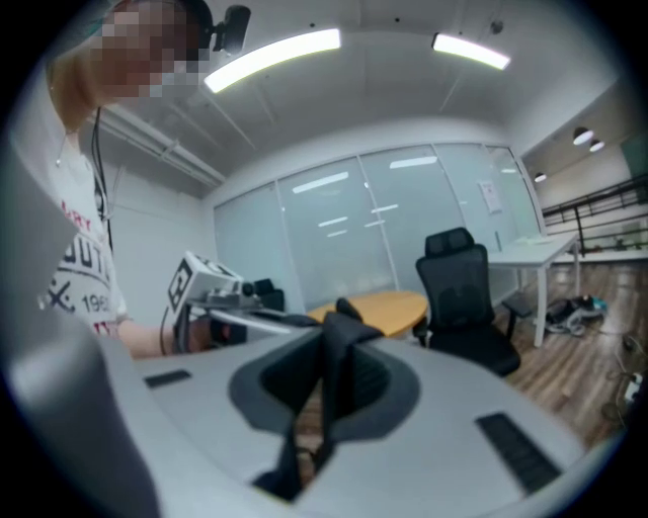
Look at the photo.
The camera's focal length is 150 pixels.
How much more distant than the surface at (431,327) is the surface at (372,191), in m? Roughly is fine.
It's 0.7 metres farther away.
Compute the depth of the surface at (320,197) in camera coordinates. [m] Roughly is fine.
About 1.7 metres.
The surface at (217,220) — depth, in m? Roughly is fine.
It's about 1.9 metres away.
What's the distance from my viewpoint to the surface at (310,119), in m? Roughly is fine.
Somewhere near 1.8 metres.
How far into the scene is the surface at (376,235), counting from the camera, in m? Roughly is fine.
About 1.6 metres.
